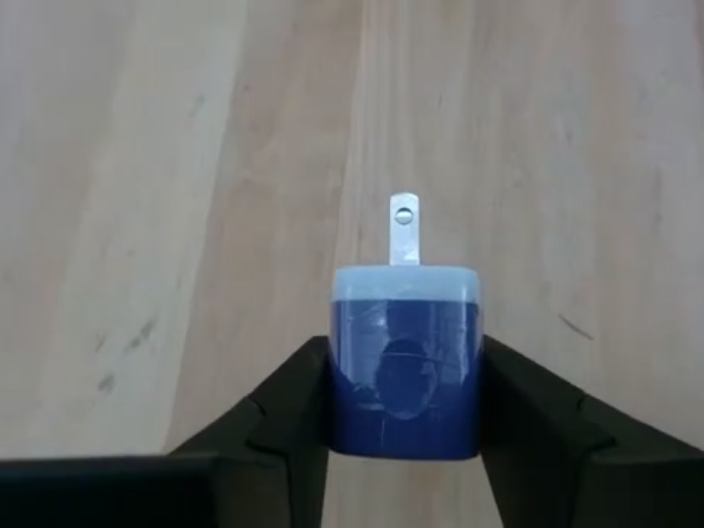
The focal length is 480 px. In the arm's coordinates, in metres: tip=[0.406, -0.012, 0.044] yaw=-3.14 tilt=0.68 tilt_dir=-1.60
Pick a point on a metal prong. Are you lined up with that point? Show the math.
Metal prong: pixel (405, 236)
Going straight down, the gripper lands at: (395, 352)
Error right in the picture: about 0.001 m
Error up in the picture: about 0.020 m
Picture right, in the arm's axes = (cos(yaw), sin(yaw)) = (cos(-3.14), sin(-3.14)) = (-1.000, -0.002)
Picture up, in the arm's axes = (-sin(yaw), cos(yaw)) = (0.002, -1.000)
Move = error right * picture right + error up * picture up = 0.001 * (-1.000, -0.002) + 0.020 * (0.002, -1.000) = (-0.001, -0.020) m
New position = tip + move = (0.406, -0.012) + (-0.001, -0.020) = (0.405, -0.032) m
Length of the move = sqrt((-0.001)^2 + (-0.020)^2) = 0.02002 m
Lined up (within 0.02 m)? 0.02002 >= 0.02, so no
